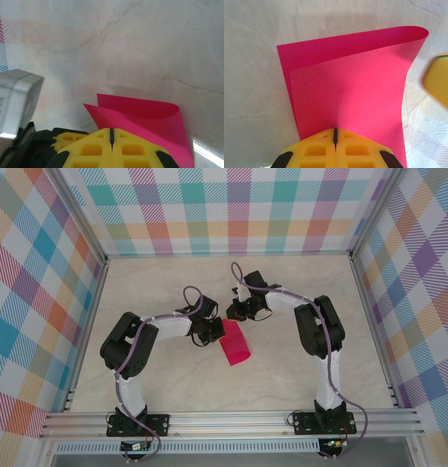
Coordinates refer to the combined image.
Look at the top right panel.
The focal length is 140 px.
Estimate how far from the lens the point at x=435, y=108 is. 18.0 centimeters.
Straight-line distance, the point at x=418, y=94 to the rounded bend at x=413, y=33? 6.9 centimeters.
Does the gap between the lens and the rounded bend at x=413, y=33 exceed 6 centimeters? Write 1 for yes and 0 for no. 1
Which is nearer in depth, the point at x=253, y=83 or the point at x=439, y=124? The point at x=253, y=83.
Between the point at x=358, y=41 and the point at x=375, y=140, which is at greater depth? The point at x=375, y=140.
How far away from the viewer does the point at x=307, y=28 sit? 6.0 centimeters.
